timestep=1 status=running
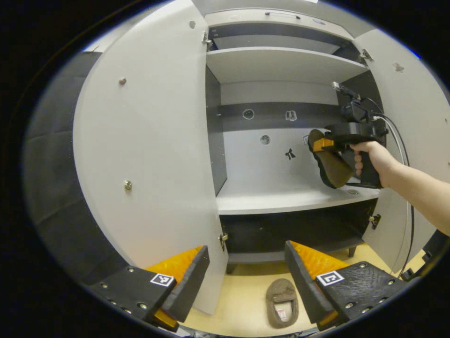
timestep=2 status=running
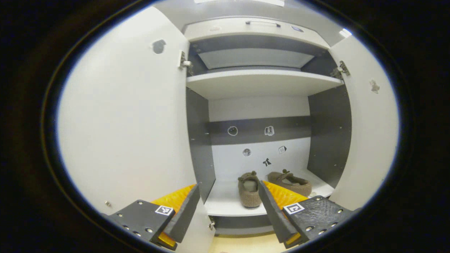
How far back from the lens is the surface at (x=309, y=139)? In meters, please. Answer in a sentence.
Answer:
The distance between the lens and the surface at (x=309, y=139) is 0.446 m.
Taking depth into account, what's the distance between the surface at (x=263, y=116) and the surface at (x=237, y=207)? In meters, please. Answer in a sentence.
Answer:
The direct distance between the surface at (x=263, y=116) and the surface at (x=237, y=207) works out to 0.419 m.
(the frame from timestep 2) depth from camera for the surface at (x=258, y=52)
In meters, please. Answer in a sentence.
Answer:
Seen from the camera, the surface at (x=258, y=52) lies at a depth of 0.319 m.
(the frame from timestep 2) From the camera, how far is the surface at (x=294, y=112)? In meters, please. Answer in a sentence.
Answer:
Relative to the camera, the surface at (x=294, y=112) sits at a depth of 0.454 m.
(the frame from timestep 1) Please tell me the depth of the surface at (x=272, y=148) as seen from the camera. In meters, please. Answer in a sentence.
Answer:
The distance between the lens and the surface at (x=272, y=148) is 0.526 m.
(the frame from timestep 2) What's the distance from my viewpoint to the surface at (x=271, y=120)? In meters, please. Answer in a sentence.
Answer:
Measured from the camera, the surface at (x=271, y=120) is 0.469 m away.
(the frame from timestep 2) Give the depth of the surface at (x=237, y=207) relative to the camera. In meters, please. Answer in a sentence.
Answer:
The range from the camera to the surface at (x=237, y=207) is 0.284 m.
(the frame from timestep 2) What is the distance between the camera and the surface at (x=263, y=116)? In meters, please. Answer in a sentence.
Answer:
The estimated depth of the surface at (x=263, y=116) from the camera is 0.472 m.
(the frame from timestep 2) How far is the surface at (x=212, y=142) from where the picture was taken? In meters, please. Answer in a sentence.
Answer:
In camera coordinates, the surface at (x=212, y=142) has a depth of 0.500 m.
